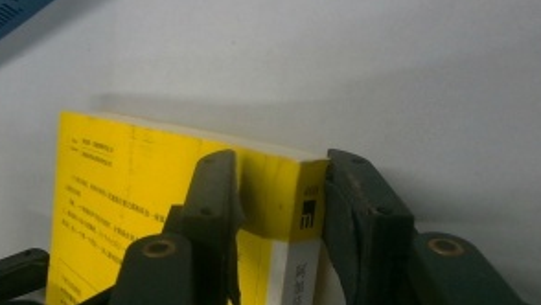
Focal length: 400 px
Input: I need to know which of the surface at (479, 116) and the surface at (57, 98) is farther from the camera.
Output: surface at (57, 98)
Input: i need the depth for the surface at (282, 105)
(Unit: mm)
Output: 132
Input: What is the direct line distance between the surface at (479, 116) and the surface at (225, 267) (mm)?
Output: 70
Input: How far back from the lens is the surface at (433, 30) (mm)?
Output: 105
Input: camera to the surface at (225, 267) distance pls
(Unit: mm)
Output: 70
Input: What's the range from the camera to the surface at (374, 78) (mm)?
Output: 113
